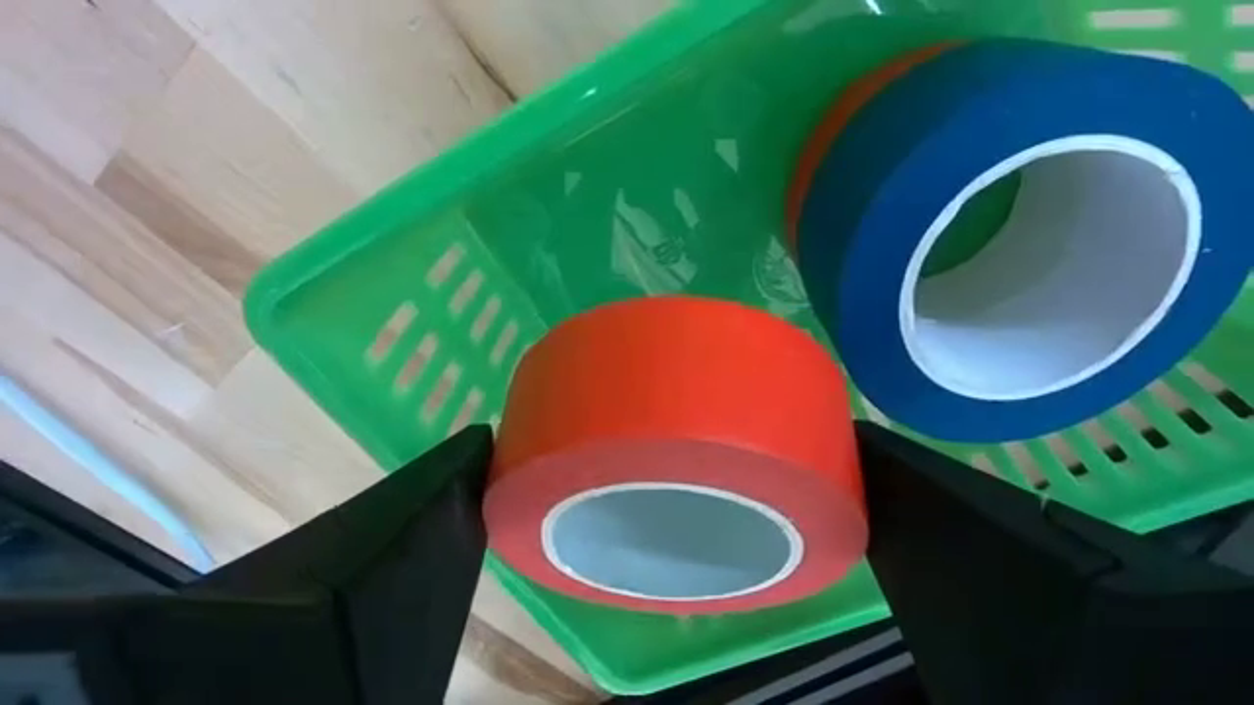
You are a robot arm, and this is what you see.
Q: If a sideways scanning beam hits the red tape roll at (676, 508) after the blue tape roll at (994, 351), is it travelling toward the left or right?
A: left
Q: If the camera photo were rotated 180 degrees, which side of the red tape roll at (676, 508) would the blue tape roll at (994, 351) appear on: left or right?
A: left
